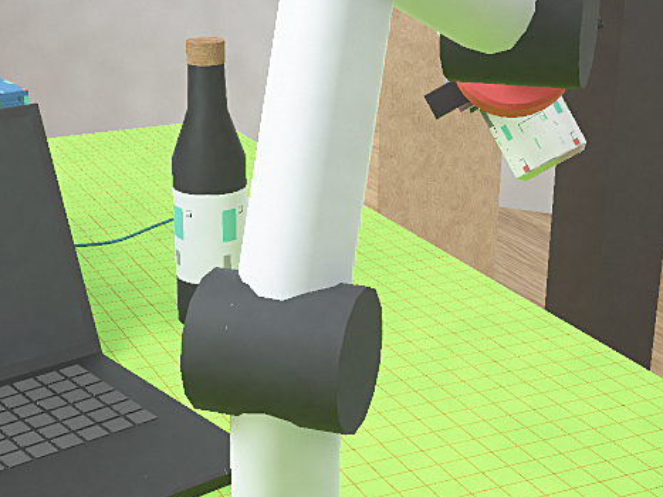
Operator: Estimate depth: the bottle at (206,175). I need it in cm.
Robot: 97.2cm.
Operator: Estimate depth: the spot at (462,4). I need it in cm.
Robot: 55.1cm.
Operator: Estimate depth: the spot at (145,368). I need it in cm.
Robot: 94.4cm.
